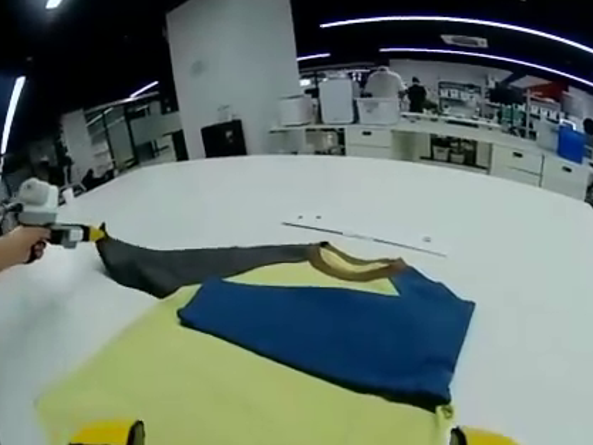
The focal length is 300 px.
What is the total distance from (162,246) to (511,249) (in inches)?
24.43

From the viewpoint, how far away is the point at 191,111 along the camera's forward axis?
3.028m

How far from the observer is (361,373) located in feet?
0.737

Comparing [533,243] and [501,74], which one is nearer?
[533,243]

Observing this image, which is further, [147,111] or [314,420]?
[147,111]

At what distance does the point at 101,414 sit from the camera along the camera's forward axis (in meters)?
0.196

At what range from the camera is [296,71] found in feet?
10.918

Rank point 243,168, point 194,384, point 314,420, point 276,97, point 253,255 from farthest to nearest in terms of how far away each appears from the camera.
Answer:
point 276,97 > point 243,168 > point 253,255 > point 194,384 > point 314,420

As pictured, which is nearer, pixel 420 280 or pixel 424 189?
pixel 420 280

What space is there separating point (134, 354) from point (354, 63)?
6.513 meters

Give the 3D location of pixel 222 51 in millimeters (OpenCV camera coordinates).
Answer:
(-734, -1837, 2729)

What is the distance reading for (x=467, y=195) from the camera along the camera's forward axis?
651 mm

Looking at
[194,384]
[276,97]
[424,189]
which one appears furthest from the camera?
[276,97]

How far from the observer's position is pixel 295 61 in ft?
10.812

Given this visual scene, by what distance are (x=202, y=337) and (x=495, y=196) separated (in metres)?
0.723

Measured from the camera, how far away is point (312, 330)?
0.282 metres

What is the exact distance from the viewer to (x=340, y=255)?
419 mm

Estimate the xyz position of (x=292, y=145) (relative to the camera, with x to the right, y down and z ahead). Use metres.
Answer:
(-0.040, -0.786, 2.988)

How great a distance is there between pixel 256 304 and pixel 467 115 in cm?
597.5

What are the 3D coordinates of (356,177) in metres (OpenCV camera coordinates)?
(0.164, -0.130, 0.821)

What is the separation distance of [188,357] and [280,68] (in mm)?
3466

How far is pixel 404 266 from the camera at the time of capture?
14.72 inches

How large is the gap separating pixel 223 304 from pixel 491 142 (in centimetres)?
217.8
